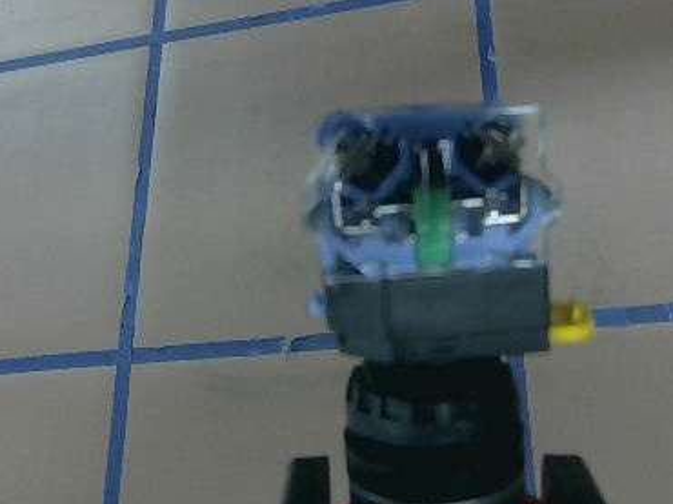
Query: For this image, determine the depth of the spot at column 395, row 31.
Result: Looks like 562mm.
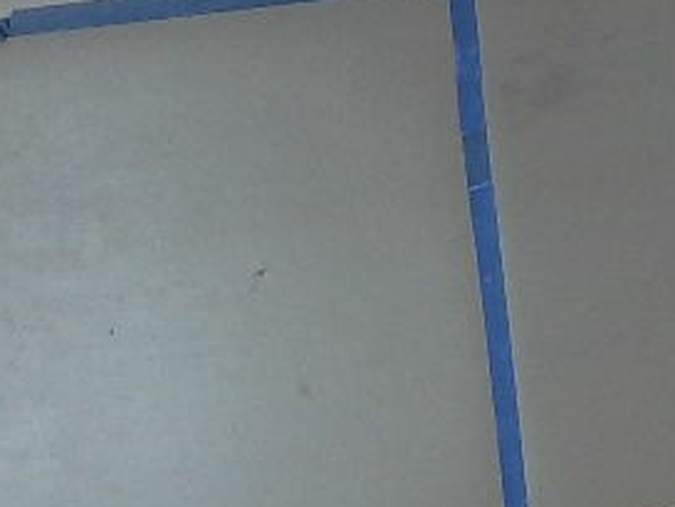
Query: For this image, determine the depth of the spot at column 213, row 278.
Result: Looks like 482mm.
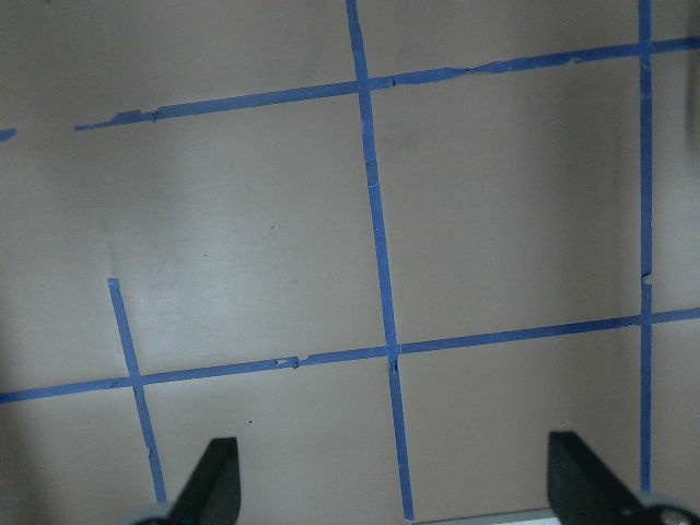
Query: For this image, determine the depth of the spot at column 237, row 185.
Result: Looks like 446mm.
